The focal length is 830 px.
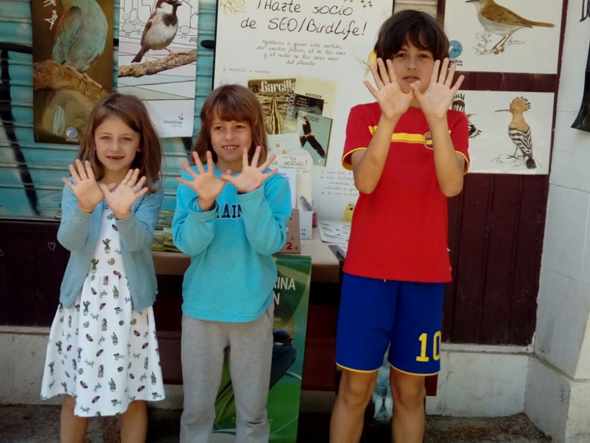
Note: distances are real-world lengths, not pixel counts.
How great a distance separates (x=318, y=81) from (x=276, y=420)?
5.51 ft

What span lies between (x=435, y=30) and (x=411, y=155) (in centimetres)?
47

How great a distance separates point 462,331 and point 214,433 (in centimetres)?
153

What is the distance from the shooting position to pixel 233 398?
11.9ft

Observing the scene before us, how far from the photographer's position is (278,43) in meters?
4.16

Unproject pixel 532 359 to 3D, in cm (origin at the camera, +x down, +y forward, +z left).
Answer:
(73, 447, -126)

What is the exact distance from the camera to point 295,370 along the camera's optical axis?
11.9ft

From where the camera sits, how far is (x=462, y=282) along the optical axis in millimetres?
4441

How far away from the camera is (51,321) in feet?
14.2

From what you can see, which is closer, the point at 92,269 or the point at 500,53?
the point at 92,269

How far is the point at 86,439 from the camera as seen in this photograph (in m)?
3.99

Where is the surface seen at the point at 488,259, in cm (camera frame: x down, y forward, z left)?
(20, 444, -102)

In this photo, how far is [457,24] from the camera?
13.7 ft

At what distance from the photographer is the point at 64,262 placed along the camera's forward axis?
425 cm

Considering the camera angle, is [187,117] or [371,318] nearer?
[371,318]

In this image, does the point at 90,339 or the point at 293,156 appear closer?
the point at 90,339

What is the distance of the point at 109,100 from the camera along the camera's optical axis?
3192 mm

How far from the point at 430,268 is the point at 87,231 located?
1.28 meters

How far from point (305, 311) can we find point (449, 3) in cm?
175

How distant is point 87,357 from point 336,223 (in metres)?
1.64

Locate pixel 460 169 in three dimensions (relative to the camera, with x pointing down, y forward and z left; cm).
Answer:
(-19, 302, -60)
